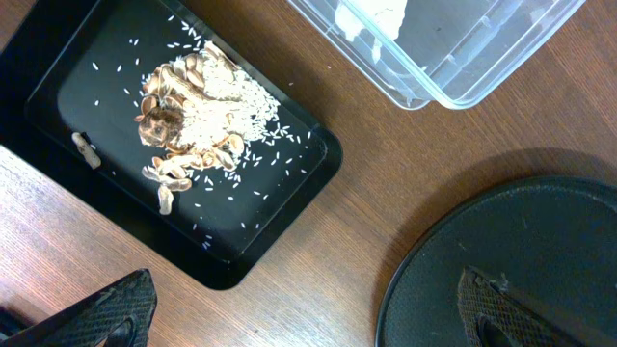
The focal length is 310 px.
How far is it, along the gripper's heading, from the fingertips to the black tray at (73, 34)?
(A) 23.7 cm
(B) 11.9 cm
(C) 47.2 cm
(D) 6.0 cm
A
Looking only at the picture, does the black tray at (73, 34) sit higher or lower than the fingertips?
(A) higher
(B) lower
A
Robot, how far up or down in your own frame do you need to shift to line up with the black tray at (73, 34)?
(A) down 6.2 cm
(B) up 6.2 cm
B
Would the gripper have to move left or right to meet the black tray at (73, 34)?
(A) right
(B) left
B
